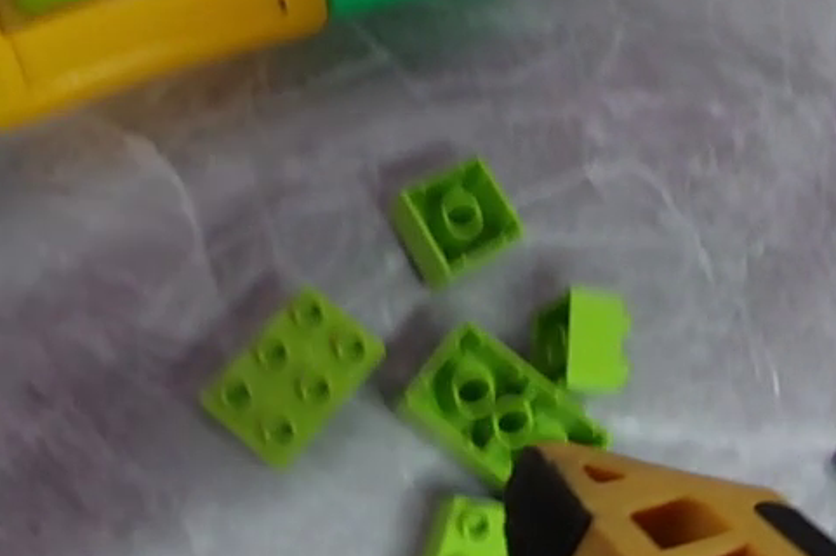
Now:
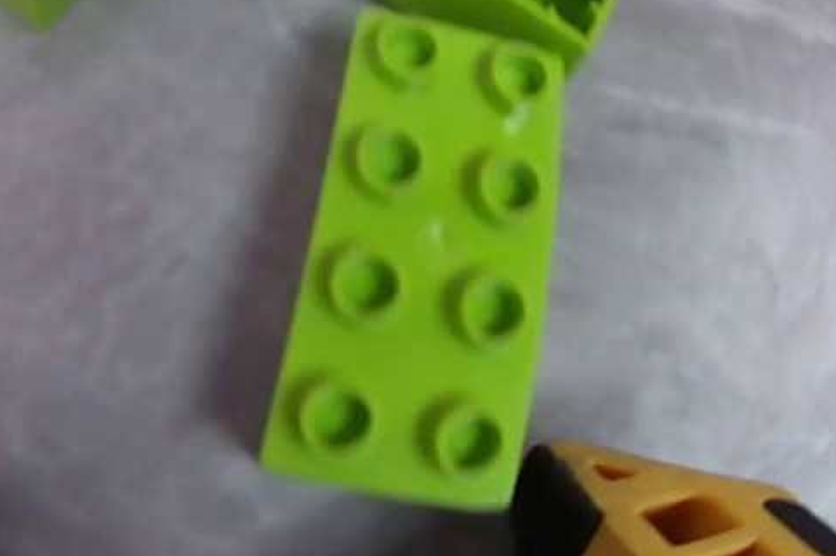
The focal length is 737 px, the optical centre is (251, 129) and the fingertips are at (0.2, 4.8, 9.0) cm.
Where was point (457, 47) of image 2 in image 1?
[498, 520]
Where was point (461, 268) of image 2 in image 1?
out of view
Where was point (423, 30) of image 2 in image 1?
[484, 513]
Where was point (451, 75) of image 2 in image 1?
[493, 533]
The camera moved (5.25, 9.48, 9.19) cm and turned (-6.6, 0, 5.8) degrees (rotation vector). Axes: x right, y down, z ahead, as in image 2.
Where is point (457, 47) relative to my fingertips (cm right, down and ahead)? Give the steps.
In image 1: (498, 520)
Lens distortion: too large to triangulate
Estimated depth ≈ 9.9 cm
Right of the camera = (x − centre x) × depth ÷ focal length = (457 − 251) × 9.9 ÷ 737 = 2.8 cm
Down from the camera = (y − centre y) × depth ÷ focal length = (47 − 129) × 9.9 ÷ 737 = -1.1 cm
Offset = (right, down, depth) − fingertips = (2.8, -1.1, 9.9) − (0.2, 4.8, 9.0) = (2.6, -5.9, 0.9) cm
Between the fingers? no
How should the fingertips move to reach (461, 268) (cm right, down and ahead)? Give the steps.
In image 1: out of view, so can't triangulate
Estimated depth ≈ 8.7 cm
Right of the camera = (x − centre x) × depth ÷ focal length = (461 − 251) × 8.7 ÷ 737 = 2.5 cm
Down from the camera = (y − centre y) × depth ÷ focal length = (268 − 129) × 8.7 ÷ 737 = 1.6 cm
Offset = (right, down, depth) − fingertips = (2.5, 1.6, 8.7) − (0.2, 4.8, 9.0) = (2.3, -3.2, -0.3) cm
Between the fingers? no
